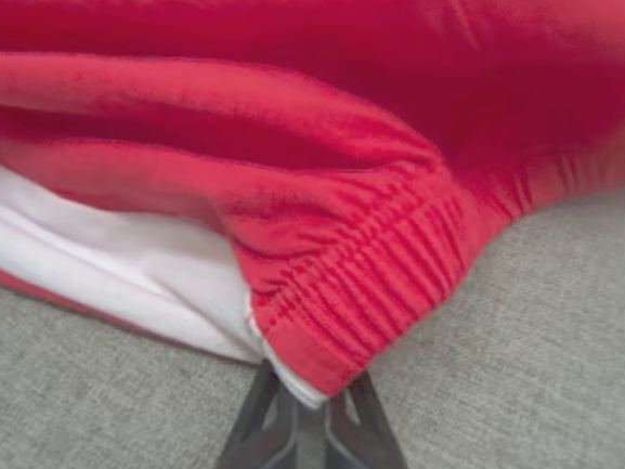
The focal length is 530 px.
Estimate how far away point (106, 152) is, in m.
0.103
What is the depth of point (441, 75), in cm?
10.2
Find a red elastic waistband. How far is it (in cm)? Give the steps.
Pixel: (359, 289)
Edges: (280, 356), (467, 196)
Apparent span = sqrt((467 - 280)^2 + (356 - 196)^2) = 246 px
True span ≈ 4.4 cm
Distance = focal length * true span / apparent span = 530 * 4.4 / 246 = 9.5 cm
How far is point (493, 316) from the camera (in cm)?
11.4
